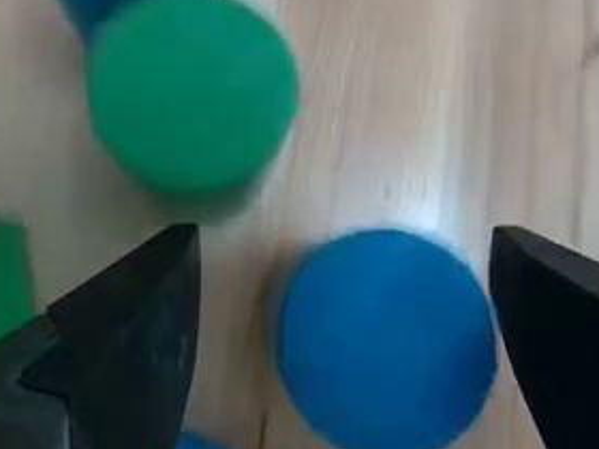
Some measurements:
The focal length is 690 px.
To crop away whatever lies beyond the green cylinder seen at (195,93), on the side opposite the upright blue cylinder seen at (390,343), which edge of the image would you trim, left or right?
(A) left
(B) right

(A) left

If this photo were rotated a quarter turn clockwise, which part would the green cylinder seen at (195,93) end up in, top or bottom?
(A) bottom
(B) top

(B) top

